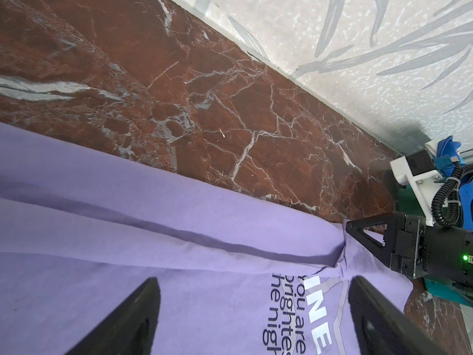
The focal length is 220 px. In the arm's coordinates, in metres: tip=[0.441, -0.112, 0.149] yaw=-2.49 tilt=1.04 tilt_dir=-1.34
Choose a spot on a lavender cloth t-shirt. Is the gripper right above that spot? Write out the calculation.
Lavender cloth t-shirt: pixel (69, 222)
Going straight down, the gripper lands at: (165, 285)
Gap right in the picture ≈ -0.080 m
Gap up in the picture ≈ 0.042 m
Picture right, in the arm's axes = (cos(yaw), sin(yaw)) = (cos(-2.49), sin(-2.49)) = (-0.795, -0.606)
Picture up, in the arm's axes = (-sin(yaw), cos(yaw)) = (0.606, -0.795)
Move = gap right * picture right + gap up * picture up = -0.080 * (-0.795, -0.606) + 0.042 * (0.606, -0.795) = (0.089, 0.015) m
New position = tip + move = (0.441, -0.112) + (0.089, 0.015) = (0.530, -0.097) m
Length of the move = sqrt(0.089^2 + 0.015^2) = 0.090 m
Lined up (within 0.02 m)? 0.090 >= 0.02, so no
